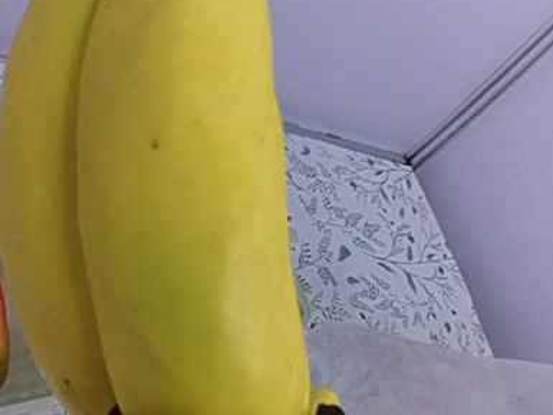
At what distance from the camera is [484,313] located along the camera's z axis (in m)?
0.795

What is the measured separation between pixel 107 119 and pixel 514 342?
0.835 metres

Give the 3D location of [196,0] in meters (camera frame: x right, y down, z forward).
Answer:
(-0.011, -0.029, 0.063)

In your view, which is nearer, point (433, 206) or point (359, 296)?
point (359, 296)

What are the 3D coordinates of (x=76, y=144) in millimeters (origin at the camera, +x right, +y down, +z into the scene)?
(-30, -10, 70)

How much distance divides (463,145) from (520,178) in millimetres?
138

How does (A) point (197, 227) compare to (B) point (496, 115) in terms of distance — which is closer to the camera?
(A) point (197, 227)

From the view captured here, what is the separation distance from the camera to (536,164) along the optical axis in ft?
2.468

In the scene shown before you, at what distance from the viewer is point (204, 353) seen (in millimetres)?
67

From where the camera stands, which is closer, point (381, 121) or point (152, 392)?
point (152, 392)

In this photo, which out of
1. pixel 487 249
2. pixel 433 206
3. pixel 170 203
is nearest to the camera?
pixel 170 203

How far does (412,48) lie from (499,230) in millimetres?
351

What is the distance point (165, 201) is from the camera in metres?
0.063

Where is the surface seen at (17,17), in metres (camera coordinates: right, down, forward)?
(-0.275, -0.203, 0.446)

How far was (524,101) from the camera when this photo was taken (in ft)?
2.548

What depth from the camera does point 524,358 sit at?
724 mm

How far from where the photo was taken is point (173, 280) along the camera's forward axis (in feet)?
0.212

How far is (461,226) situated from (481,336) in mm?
219

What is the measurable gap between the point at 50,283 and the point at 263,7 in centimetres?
5.9

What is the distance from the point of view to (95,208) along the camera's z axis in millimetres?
66

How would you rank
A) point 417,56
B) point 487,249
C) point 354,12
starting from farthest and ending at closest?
1. point 487,249
2. point 417,56
3. point 354,12

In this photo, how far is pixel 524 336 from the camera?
28.82 inches
